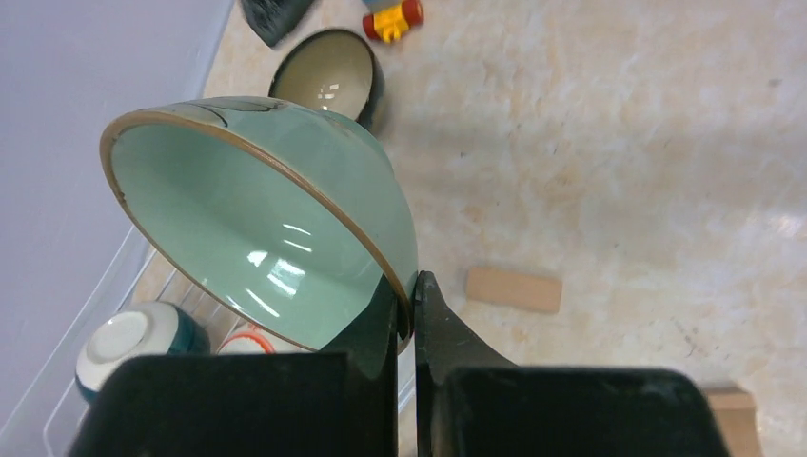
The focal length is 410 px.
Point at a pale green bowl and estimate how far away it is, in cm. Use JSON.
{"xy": [250, 178], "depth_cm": 16.6}
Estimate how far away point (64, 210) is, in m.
0.482
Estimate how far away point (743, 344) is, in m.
0.276
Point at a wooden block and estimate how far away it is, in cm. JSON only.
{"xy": [497, 286], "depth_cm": 33.8}
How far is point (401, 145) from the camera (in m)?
0.418
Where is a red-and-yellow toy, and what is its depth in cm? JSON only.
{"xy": [384, 24], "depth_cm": 42.1}
